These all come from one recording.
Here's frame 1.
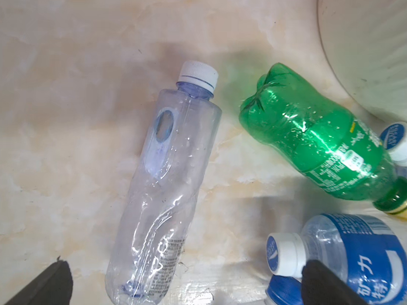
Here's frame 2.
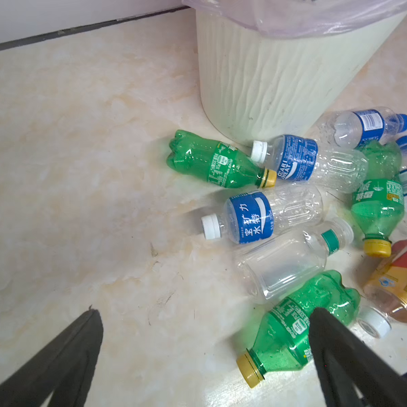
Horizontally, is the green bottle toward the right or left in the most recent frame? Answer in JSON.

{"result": "right"}

